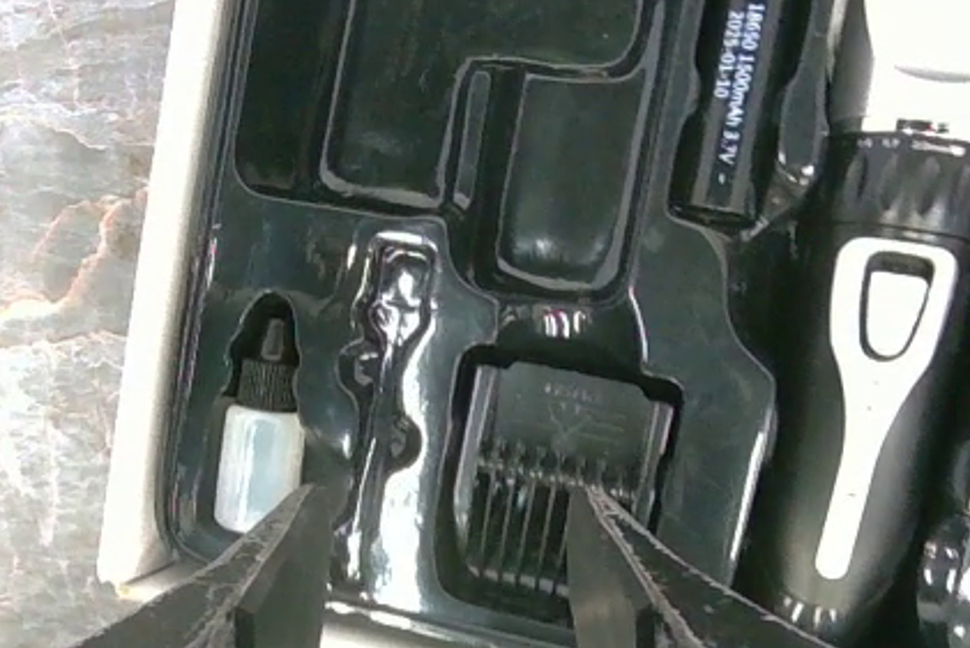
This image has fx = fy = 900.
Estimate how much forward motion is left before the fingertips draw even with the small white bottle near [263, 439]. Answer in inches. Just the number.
2.1

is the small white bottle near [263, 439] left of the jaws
Yes

